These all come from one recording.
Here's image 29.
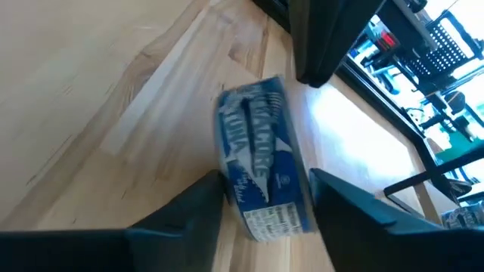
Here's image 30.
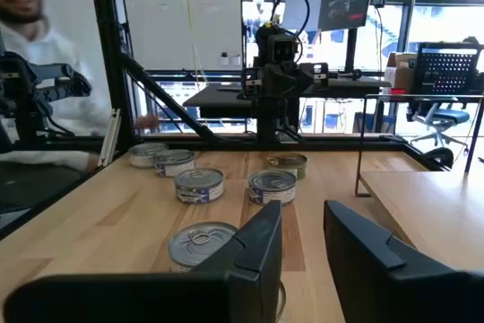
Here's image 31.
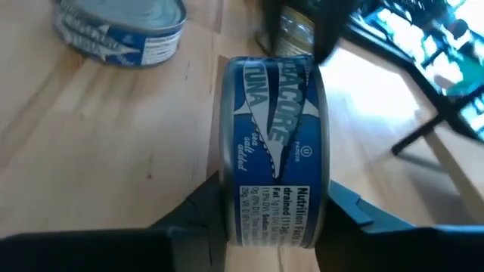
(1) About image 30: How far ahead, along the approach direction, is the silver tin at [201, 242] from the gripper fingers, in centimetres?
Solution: Roughly 19.4 centimetres ahead of the tips.
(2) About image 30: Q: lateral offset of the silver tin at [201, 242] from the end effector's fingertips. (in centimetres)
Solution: 10.2 centimetres to the left.
